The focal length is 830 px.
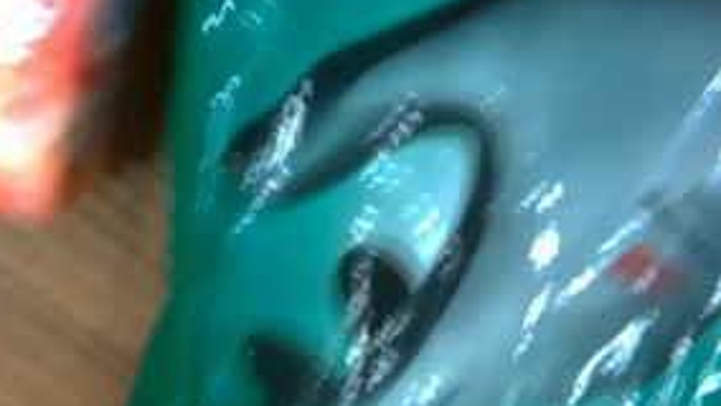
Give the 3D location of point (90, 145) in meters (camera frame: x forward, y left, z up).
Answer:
(0.127, 0.043, 0.009)

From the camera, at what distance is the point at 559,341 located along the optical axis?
15.4cm

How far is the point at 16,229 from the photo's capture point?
0.147m

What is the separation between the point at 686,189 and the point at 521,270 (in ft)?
0.101

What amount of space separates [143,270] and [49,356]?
0.088 ft

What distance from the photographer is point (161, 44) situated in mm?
141

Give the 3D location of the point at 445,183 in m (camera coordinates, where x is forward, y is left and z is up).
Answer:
(0.141, -0.013, 0.003)

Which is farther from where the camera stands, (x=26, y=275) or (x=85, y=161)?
(x=26, y=275)

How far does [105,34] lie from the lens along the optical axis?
119mm

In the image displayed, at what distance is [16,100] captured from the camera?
11.6 cm

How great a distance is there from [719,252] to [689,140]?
0.071 feet

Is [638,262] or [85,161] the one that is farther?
[638,262]

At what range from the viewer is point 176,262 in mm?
142

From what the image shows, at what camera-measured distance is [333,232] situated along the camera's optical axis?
14.0 centimetres

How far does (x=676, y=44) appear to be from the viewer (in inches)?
5.73

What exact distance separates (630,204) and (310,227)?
0.055m

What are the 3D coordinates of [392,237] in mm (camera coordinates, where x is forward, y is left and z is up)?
(142, -5, -6)

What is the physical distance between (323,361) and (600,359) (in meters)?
0.050

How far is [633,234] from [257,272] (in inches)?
2.56

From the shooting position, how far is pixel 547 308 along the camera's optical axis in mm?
152
